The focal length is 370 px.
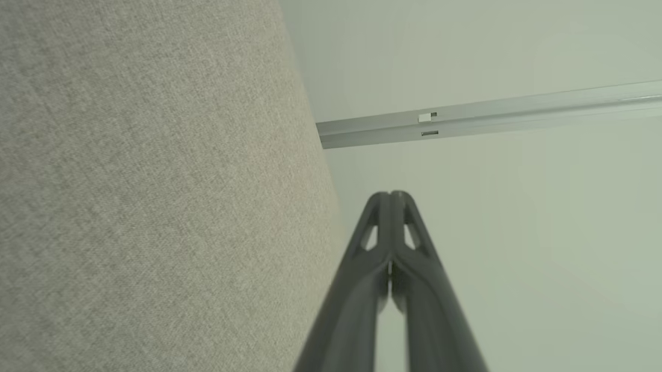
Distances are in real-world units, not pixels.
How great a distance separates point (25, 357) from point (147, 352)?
5.3 centimetres

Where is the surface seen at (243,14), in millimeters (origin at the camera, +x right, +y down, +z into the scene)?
(-65, -130, 282)

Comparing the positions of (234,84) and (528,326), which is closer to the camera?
(234,84)

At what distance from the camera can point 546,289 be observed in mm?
858

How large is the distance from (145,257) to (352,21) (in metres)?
0.579

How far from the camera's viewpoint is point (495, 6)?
0.576 m

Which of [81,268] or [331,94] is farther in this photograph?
[331,94]

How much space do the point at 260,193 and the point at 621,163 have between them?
754 millimetres

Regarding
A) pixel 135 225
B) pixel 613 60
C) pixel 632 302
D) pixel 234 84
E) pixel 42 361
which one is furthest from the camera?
pixel 632 302

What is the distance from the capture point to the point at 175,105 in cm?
20.4

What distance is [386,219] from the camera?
0.283ft

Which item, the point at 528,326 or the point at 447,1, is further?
the point at 528,326

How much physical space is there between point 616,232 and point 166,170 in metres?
0.918

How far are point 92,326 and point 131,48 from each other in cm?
12.4

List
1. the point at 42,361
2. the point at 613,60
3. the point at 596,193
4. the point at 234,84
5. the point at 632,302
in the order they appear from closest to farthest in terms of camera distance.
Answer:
1. the point at 42,361
2. the point at 234,84
3. the point at 613,60
4. the point at 596,193
5. the point at 632,302

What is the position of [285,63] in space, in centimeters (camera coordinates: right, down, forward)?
(-4.2, -11.7, 35.2)

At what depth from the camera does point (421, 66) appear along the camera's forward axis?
2.151 ft

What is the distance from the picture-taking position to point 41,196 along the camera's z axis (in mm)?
141

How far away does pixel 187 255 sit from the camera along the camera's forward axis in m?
0.205

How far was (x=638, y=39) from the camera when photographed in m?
0.558

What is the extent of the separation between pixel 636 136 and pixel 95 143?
848 millimetres

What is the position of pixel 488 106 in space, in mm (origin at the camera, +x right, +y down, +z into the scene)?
(305, -156, 673)

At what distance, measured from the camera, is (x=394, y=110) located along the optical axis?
2.343 feet
